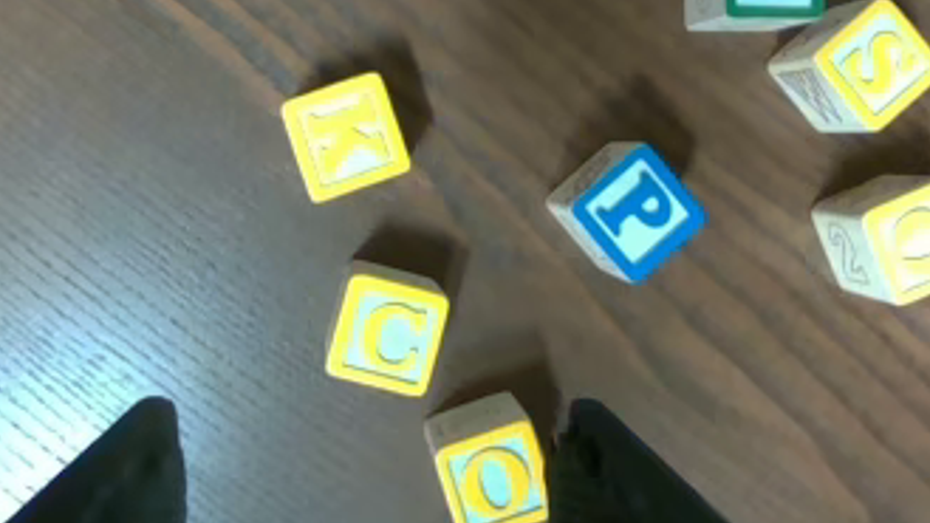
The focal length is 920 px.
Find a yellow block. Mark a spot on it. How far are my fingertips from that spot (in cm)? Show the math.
Where the fingertips would meet: pixel (350, 453), depth ≈ 9.5 cm
Yellow block: pixel (343, 131), depth ≈ 26.1 cm
Ahead = object depth - fingertip depth = 26.1 - 9.5 = 16.6 cm
Right of the fingertips ≈ -0.4 cm
Down from the fingertips ≈ -3.3 cm
Distance = √(ahead² + right² + down²) = √(16.6² + (-0.4)² + (-3.3)²) = 16.9 cm
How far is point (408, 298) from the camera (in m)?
0.261
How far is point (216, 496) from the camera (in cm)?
28.8
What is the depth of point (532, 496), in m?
0.262
